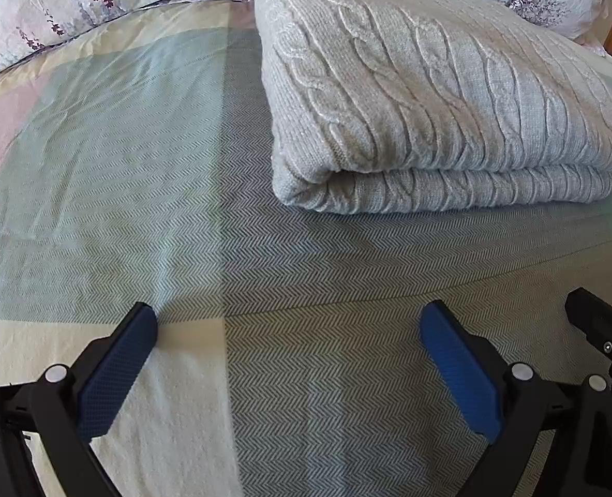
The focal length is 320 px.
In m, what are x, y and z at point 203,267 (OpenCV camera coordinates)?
(-0.036, 0.007, 0.106)

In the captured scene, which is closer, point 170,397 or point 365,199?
point 170,397

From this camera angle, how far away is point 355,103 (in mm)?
95

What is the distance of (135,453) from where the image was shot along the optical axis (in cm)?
7.4

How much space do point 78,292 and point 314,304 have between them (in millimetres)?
88

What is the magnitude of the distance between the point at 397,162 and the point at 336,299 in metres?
0.05

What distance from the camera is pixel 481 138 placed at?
10.4 centimetres

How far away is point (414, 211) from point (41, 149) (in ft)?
0.65

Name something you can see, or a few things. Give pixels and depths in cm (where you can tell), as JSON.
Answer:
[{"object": "checked sheet", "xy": [94, 170], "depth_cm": 12.3}, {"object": "grey cable-knit sweater", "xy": [436, 99]}]

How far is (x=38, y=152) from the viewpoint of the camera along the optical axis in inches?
4.99

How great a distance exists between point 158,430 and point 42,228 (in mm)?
103

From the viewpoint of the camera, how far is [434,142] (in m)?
0.10

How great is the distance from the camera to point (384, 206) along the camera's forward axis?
11.5 centimetres

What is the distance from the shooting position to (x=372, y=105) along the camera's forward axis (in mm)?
95

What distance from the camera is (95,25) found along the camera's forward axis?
0.19 metres

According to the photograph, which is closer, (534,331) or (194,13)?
(534,331)

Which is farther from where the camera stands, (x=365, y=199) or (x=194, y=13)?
(x=194, y=13)

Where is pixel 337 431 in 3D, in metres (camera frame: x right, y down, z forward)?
(0.010, 0.055, 0.084)
